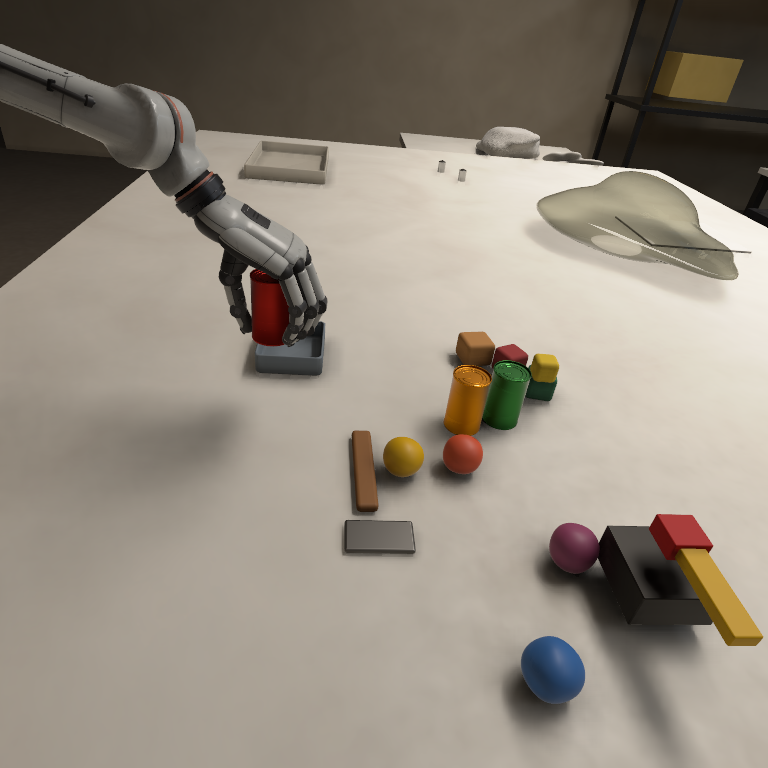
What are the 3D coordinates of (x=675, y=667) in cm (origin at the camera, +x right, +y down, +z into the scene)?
(31.7, 30.8, 58.2)

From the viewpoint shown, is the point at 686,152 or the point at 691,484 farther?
the point at 686,152

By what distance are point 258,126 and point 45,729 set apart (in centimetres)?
524.1

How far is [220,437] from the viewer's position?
81.7 cm

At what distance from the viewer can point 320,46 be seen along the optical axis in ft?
15.026

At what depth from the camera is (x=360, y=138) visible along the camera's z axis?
16.445 ft

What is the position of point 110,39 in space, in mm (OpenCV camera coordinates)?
(-2285, -2879, 4473)

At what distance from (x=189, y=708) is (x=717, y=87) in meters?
5.450

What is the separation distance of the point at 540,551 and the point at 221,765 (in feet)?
1.407

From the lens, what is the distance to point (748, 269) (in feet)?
5.534

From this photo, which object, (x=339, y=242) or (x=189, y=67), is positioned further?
(x=189, y=67)

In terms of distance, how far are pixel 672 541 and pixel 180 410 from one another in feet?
2.325

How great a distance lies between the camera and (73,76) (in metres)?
0.586

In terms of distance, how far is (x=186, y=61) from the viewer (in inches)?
180.72

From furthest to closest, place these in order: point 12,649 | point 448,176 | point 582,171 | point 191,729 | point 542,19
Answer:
point 542,19, point 582,171, point 448,176, point 12,649, point 191,729

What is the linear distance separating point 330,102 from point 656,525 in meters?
5.078

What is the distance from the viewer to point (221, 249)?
1422 millimetres

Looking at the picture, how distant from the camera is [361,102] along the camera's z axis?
4841 mm

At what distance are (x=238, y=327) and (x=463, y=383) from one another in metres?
0.514

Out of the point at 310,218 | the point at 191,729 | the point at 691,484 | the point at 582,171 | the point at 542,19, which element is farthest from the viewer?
the point at 542,19

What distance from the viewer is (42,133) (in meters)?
4.847

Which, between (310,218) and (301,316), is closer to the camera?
(301,316)

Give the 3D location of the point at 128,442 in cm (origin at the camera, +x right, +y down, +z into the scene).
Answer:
(-37.7, 8.6, 78.9)
